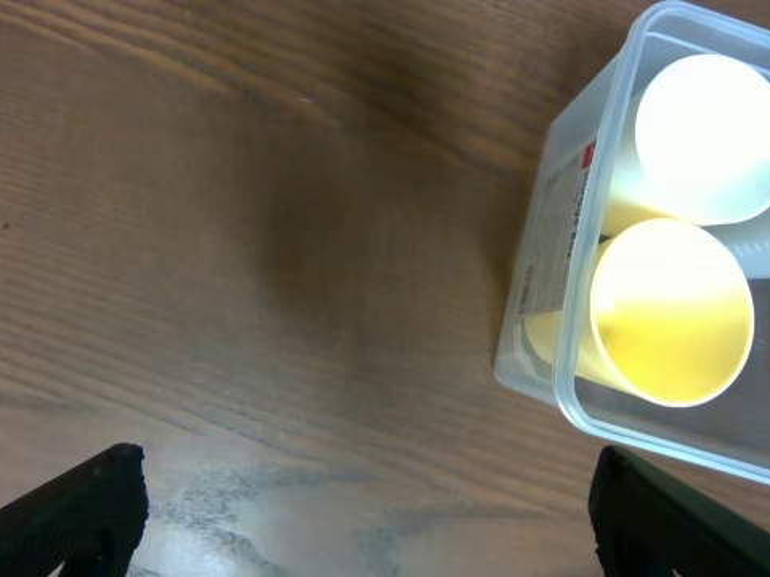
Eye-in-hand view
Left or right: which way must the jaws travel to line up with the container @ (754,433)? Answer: right
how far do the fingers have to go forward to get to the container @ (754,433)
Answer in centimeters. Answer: 16.9
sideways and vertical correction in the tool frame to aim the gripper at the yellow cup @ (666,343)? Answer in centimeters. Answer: right: 15.0, down: 6.4
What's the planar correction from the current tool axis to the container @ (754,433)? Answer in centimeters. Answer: right: 23.6, down: 14.2
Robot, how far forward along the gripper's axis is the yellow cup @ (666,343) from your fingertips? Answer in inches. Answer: 5.8
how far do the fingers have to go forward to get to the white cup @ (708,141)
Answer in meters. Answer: 0.162
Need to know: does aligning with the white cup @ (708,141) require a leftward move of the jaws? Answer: no
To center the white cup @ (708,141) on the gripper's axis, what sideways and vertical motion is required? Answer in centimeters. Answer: right: 15.3, up: 3.0
